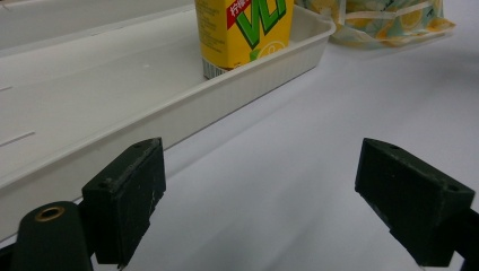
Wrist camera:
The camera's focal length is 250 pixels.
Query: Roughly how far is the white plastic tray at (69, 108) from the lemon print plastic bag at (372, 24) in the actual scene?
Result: 32.8 cm
